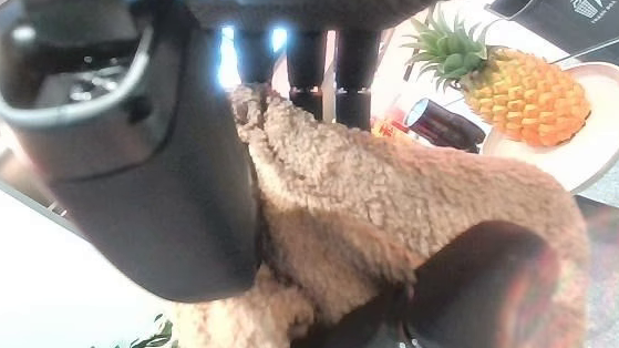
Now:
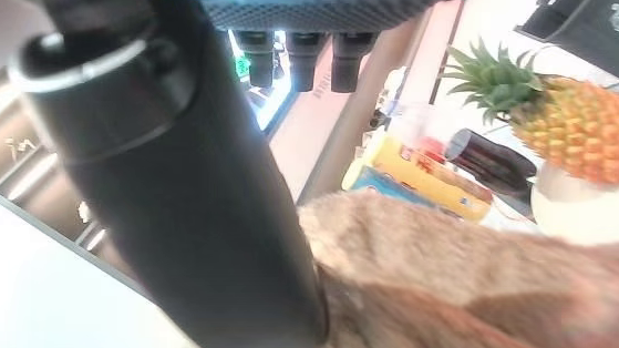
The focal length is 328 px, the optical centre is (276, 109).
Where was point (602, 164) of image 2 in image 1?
[538, 128]
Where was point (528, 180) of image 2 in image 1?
[477, 145]
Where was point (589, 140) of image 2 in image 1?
[527, 106]
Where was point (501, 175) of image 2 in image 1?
[453, 141]
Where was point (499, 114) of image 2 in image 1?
[452, 83]
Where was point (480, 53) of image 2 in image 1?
[437, 24]
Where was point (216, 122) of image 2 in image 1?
moved
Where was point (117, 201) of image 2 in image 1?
on the gripper
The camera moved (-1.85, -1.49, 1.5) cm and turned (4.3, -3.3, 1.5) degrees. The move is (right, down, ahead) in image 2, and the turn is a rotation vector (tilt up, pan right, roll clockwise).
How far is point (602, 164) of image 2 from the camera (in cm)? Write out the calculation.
In image 1: (538, 128)
Lens distortion: too large to triangulate
Estimated depth ≈ 31.6 cm
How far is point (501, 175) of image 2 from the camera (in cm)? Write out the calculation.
In image 1: (453, 141)
Lens distortion: small
Without the rotation = (453, 141) rotated by (-4.3, 3.3, -1.5) degrees = (481, 162)
Shift in x = 481 - 501 = -20 px
Pixels from centre = 481 - 276 = 205 px
Depth = (focal length * move right - pixels from centre * move ahead) / shift = (328 * (-1.85) - 205 * 1.5) / (-20) = (-606.8 - 307.5) / (-20) = -914.3 / (-20) = 45.7 cm
